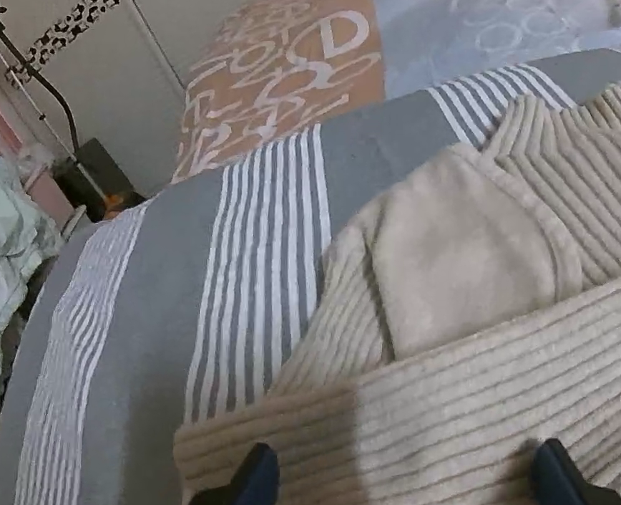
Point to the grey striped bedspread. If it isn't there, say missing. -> 131,316
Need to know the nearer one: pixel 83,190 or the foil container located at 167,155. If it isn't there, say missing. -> missing
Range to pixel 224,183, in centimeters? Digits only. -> 35.1
